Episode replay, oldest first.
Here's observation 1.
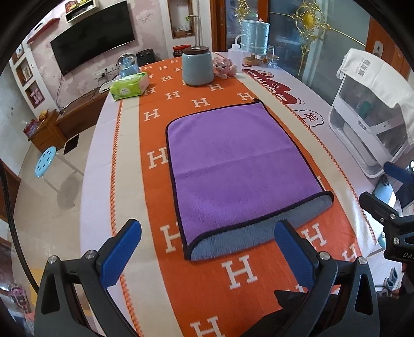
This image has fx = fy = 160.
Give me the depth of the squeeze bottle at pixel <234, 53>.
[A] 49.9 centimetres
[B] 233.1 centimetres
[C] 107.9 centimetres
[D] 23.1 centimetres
[A]
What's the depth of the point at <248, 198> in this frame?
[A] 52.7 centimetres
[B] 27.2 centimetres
[B]
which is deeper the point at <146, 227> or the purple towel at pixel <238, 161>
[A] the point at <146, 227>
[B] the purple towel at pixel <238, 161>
[B]
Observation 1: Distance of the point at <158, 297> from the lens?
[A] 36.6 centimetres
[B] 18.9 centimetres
[B]
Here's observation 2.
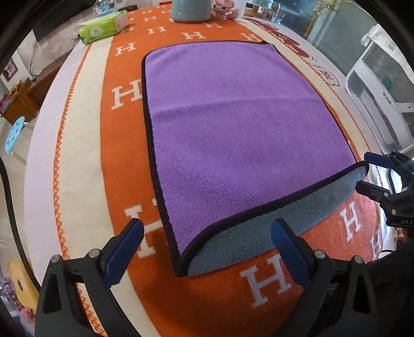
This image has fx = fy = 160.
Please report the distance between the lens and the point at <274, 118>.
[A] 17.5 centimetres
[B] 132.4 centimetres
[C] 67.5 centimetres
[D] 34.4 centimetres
[A]
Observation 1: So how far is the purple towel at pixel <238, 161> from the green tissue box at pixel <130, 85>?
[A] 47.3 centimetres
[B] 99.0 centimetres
[A]
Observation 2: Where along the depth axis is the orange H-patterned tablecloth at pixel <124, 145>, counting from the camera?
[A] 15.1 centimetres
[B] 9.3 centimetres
[A]
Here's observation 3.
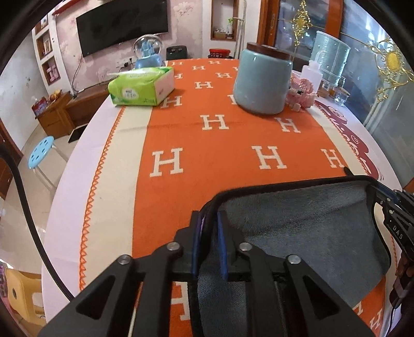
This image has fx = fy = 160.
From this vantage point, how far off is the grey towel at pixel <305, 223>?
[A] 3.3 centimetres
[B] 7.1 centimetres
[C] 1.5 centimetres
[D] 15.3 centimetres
[D]
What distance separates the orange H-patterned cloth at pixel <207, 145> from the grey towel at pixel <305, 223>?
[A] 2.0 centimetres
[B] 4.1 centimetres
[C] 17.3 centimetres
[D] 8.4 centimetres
[C]
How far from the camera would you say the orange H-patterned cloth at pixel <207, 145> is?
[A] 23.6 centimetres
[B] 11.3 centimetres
[A]
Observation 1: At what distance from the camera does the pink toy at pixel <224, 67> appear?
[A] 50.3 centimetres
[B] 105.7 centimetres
[A]
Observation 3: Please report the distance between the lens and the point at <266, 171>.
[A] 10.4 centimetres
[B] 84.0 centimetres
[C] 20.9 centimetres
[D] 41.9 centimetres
[C]
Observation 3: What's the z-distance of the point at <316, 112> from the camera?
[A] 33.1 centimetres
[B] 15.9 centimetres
[A]
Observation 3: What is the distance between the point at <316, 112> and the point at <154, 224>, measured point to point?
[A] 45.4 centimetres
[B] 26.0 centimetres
[A]
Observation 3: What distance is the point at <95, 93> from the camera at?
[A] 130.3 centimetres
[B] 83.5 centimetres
[A]
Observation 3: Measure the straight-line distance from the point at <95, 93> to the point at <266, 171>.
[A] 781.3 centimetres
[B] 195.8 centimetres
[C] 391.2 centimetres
[B]
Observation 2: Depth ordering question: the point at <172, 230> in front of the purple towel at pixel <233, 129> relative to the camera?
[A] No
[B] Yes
[B]
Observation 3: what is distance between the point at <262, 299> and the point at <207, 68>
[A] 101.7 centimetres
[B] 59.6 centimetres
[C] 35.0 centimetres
[B]
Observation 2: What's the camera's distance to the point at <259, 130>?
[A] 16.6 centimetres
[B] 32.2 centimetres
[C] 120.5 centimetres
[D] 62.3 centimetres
[A]
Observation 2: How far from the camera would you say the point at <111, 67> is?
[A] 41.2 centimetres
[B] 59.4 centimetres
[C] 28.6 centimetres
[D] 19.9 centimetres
[D]
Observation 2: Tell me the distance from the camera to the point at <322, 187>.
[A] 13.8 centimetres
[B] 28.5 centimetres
[A]
